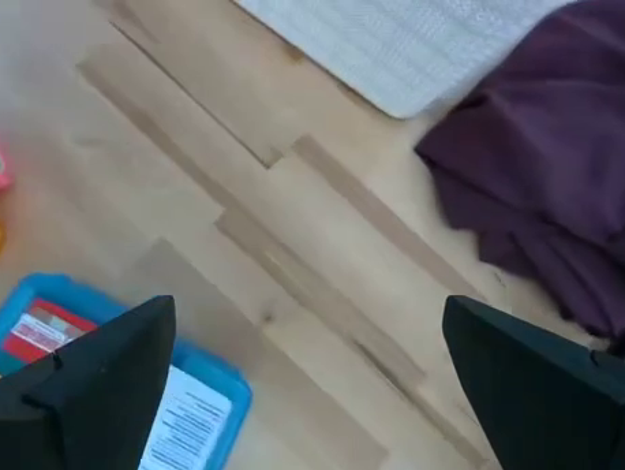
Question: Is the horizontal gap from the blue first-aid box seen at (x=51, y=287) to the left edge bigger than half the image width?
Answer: No

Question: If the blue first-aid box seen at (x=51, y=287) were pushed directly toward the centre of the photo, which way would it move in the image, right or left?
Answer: Right

